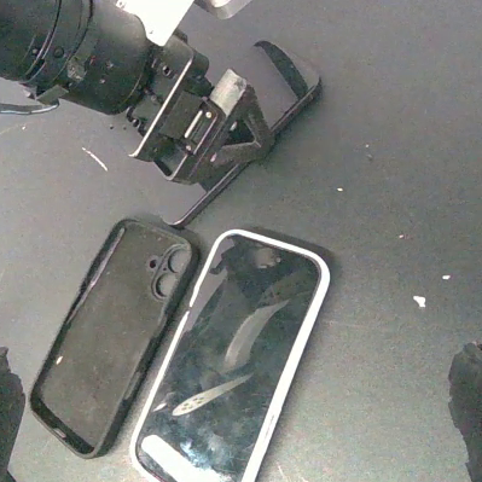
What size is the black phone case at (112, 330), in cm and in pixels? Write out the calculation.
Actual span ≈ 15.5 cm
Endpoints: (60, 440), (161, 228)
Apparent span = sqrt((161 - 60)^2 + (440 - 228)^2) = 235 px
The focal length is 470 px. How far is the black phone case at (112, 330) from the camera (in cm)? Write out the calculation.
Depth = focal length * actual span / apparent span = 470 * 15.5 / 235 = 31.0 cm
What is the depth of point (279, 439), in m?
0.251
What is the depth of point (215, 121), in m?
0.251
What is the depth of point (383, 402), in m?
0.235
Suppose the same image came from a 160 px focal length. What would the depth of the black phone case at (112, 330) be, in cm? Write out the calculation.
Depth = focal length * actual span / apparent span = 160 * 15.5 / 235 = 10.6 cm
